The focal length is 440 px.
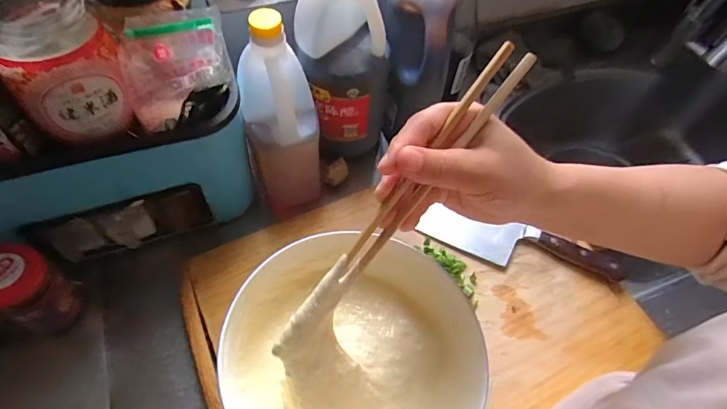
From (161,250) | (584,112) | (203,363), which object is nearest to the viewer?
(203,363)

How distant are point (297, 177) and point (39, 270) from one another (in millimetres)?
291

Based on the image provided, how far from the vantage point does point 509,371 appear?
0.489 meters

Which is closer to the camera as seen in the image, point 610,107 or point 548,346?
point 548,346

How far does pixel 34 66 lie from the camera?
0.357m

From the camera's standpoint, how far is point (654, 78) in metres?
0.861

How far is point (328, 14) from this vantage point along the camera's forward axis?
49.0 centimetres

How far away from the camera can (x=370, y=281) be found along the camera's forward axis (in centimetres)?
35.3

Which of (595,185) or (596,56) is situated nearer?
(595,185)

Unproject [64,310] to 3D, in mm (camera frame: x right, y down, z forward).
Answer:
(-336, 119, 490)

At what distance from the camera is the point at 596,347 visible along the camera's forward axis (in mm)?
511

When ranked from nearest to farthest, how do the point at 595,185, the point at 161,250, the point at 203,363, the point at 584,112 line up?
the point at 595,185, the point at 203,363, the point at 161,250, the point at 584,112

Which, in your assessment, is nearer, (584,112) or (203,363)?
(203,363)

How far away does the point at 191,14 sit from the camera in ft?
1.264

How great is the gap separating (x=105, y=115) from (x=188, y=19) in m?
0.122

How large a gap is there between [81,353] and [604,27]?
1.020m

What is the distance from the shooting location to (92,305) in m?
0.528

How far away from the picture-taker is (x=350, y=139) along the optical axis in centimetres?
62.1

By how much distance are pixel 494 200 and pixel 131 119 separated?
1.182 feet

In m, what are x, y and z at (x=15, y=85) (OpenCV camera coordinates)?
(-0.294, -0.100, 0.368)

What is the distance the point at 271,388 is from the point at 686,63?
3.052ft

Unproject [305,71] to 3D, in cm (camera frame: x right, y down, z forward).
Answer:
(-7.1, -16.3, 53.4)

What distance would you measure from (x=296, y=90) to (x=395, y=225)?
285 millimetres
